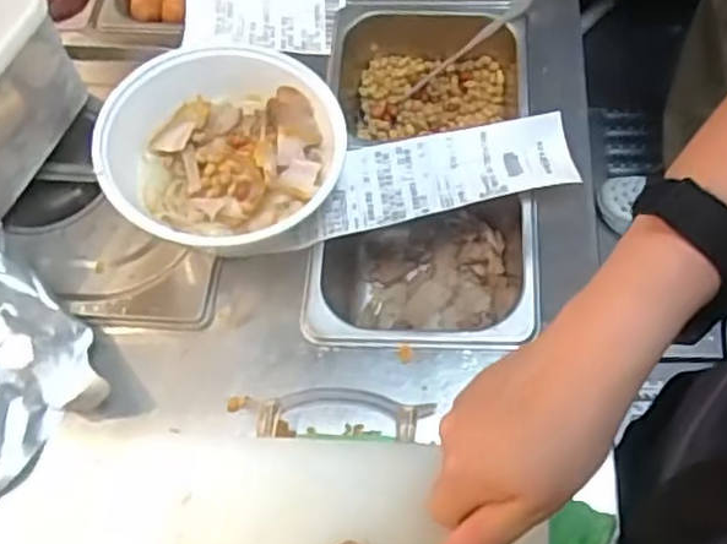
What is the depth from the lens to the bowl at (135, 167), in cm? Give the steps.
Edges: (90, 149), (347, 149)
True size parallel to the image plane ≈ 18.9 cm
Size in the image = 347 - 90 = 257 px
Focal length ≈ 790 px
Depth = focal length × true size / size in the image = 790 × 18.9 / 257 = 58.1 cm
